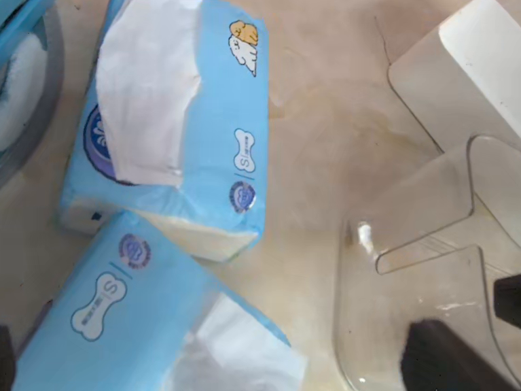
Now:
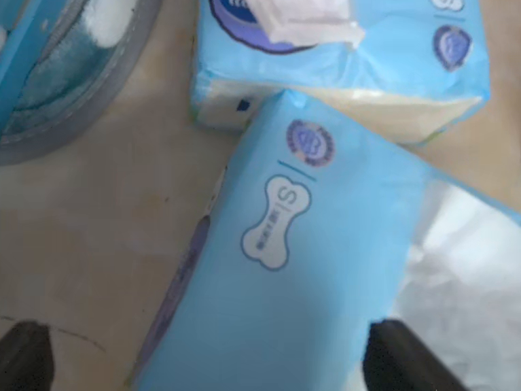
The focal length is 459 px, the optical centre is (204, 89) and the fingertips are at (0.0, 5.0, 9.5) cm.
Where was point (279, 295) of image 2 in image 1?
[91, 359]
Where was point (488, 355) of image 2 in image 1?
out of view
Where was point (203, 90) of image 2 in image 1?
[67, 202]
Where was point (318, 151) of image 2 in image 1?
[139, 258]
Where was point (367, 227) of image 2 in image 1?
[160, 316]
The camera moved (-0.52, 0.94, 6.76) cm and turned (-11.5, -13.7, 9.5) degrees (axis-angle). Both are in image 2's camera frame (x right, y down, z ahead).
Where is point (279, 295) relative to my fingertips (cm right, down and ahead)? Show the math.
Same point in image 1: (91, 359)
Lens distortion: small, but non-square pixels can throw off triangulation
Depth by eye ≈ 11.6 cm
Right of the camera ≈ 1.9 cm
Down from the camera ≈ 4.9 cm
Offset = (right, down, depth) - fingertips = (1.9, 4.9, 11.6) - (0.0, 5.0, 9.5) = (1.9, -0.1, 2.1) cm
Between the fingers? no
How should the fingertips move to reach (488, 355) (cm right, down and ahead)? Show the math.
Same point in image 1: out of view, so can't triangulate
Depth by eye ≈ 10.7 cm
Right of the camera ≈ 6.6 cm
Down from the camera ≈ 5.8 cm
Offset = (right, down, depth) - fingertips = (6.6, 5.8, 10.7) - (0.0, 5.0, 9.5) = (6.6, 0.8, 1.2) cm
Between the fingers? no
